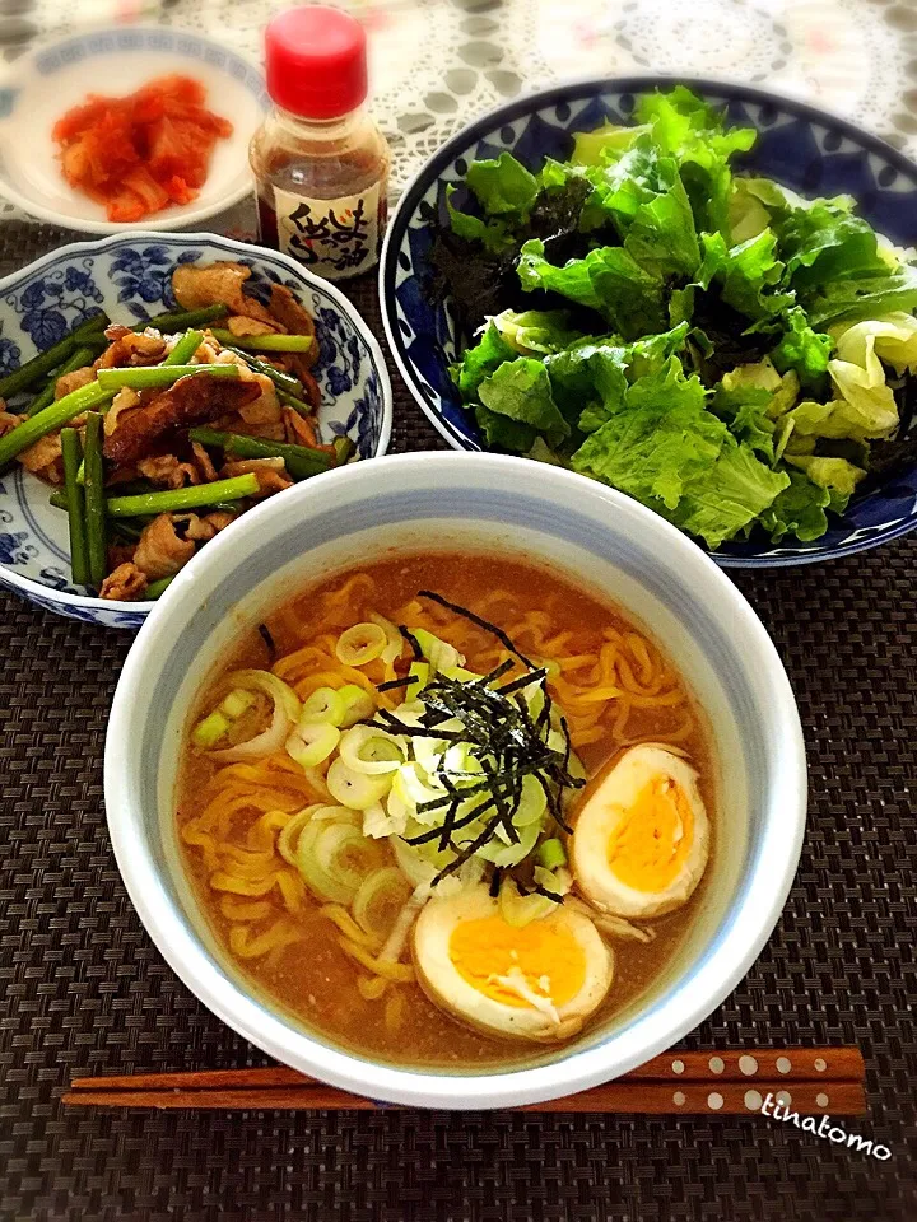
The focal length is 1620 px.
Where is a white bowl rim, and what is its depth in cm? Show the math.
Position in the image: (497, 1082)
Edge pixels: (135, 904), (803, 746)
Apparent size = √((803 − 135)² + (904 − 746)²) = 686 px
True size ≈ 16.7 cm
Depth = focal length × true size ÷ apparent size = 1620 × 16.7 ÷ 686 = 39.4 cm
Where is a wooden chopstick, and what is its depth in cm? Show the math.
Position in the image: (629, 1092)
Edge pixels: (63, 1099), (859, 1080)
Apparent size = √((859 − 63)² + (1099 − 1080)²) = 796 px
True size ≈ 23.3 cm
Depth = focal length × true size ÷ apparent size = 1620 × 23.3 ÷ 796 = 47.4 cm
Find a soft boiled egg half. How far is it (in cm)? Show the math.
Position in the image: (511, 968)
Edge pixels: (414, 940), (605, 993)
Apparent size = √((605 − 414)² + (993 − 940)²) = 198 px
True size ≈ 5.4 cm
Depth = focal length × true size ÷ apparent size = 1620 × 5.4 ÷ 198 = 44.2 cm
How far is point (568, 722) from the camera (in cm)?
48.2
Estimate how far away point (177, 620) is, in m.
0.424
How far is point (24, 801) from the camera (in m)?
0.517
